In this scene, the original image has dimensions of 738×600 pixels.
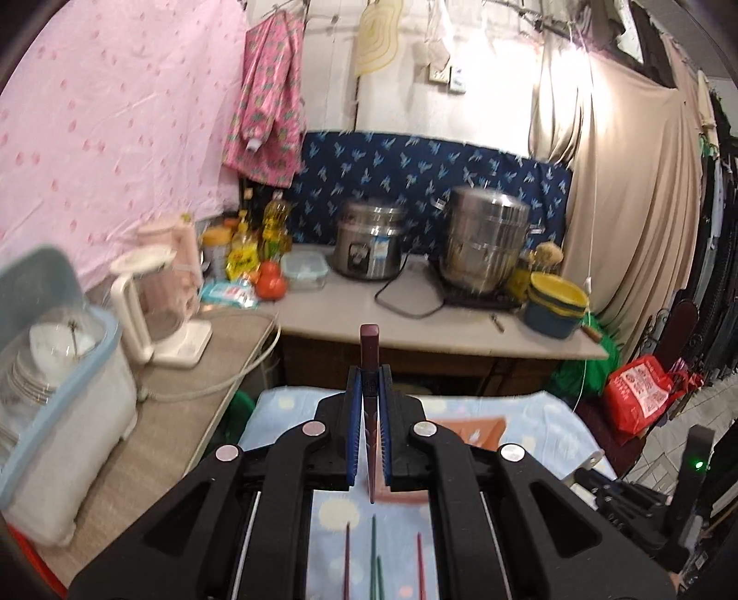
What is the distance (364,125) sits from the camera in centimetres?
106.4

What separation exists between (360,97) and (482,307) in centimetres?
99.8

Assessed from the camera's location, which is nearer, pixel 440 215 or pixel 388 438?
pixel 388 438

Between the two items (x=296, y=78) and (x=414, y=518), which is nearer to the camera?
(x=414, y=518)

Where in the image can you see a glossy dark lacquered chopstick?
(369,351)

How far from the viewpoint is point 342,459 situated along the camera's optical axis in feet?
0.223

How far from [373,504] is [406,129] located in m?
1.275

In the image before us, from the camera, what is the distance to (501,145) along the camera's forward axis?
1.061 meters

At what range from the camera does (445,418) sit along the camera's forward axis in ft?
1.722

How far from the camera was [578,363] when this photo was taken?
84.2cm

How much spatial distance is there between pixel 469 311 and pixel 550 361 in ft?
1.240

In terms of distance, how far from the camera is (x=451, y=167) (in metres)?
1.026

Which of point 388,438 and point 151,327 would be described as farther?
point 151,327

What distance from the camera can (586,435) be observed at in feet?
1.420

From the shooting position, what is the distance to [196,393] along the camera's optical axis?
0.427 m

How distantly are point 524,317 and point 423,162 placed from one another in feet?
2.295

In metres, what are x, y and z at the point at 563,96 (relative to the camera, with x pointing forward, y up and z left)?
(0.771, 0.881, -0.842)

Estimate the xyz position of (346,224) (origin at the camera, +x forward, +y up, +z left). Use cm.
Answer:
(91.1, 24.7, 7.5)
